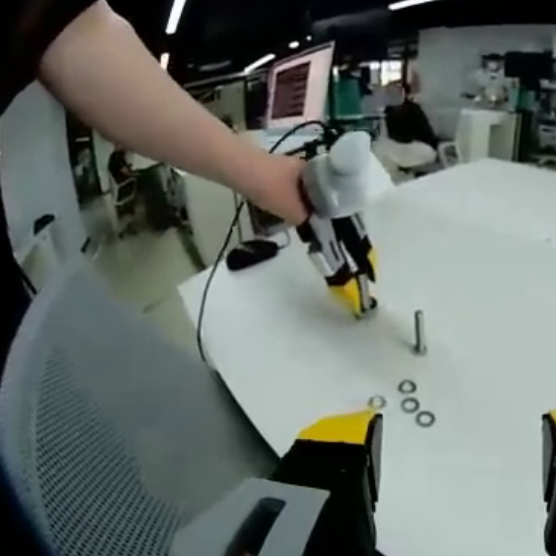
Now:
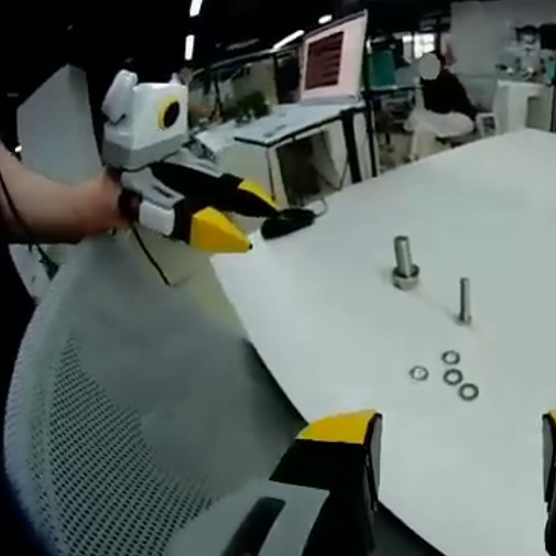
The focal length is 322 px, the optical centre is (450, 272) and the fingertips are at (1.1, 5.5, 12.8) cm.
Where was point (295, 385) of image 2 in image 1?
[261, 412]
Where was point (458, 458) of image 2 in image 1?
[419, 481]
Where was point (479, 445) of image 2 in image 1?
[439, 469]
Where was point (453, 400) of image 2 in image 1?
[411, 427]
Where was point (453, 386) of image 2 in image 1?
[410, 414]
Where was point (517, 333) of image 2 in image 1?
[473, 361]
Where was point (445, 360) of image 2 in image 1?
[401, 389]
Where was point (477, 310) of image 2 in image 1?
[433, 341]
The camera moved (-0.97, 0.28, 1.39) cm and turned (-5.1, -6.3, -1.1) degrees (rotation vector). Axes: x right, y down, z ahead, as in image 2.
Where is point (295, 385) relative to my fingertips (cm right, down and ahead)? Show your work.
Same point in image 1: (261, 412)
Lens distortion: too large to triangulate
Depth ≈ 29.1 cm
Right of the camera ≈ -16.1 cm
Down from the camera ≈ 11.6 cm
Offset = (right, down, depth) - fingertips = (-16.1, 11.6, 29.1) - (1.1, 5.5, 12.8) = (-17.2, 6.1, 16.3) cm
Is that point where the fingertips would close? no
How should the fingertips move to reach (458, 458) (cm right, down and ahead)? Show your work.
Same point in image 1: (419, 481)
Lens distortion: too large to triangulate
Depth ≈ 23.3 cm
Right of the camera ≈ 0.6 cm
Down from the camera ≈ 15.2 cm
Offset = (right, down, depth) - fingertips = (0.6, 15.2, 23.3) - (1.1, 5.5, 12.8) = (-0.5, 9.7, 10.5) cm
Is that point where the fingertips would close? no
